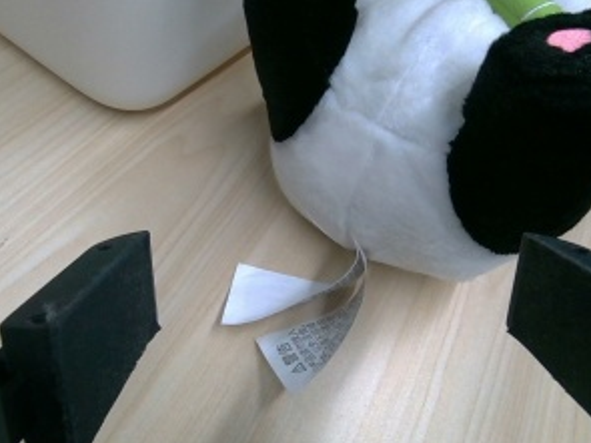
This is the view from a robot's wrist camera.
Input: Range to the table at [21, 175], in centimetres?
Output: around 20.7cm
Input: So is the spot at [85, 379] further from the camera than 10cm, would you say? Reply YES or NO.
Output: NO
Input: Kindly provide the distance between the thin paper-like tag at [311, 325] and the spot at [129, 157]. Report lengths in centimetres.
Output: around 12.7cm
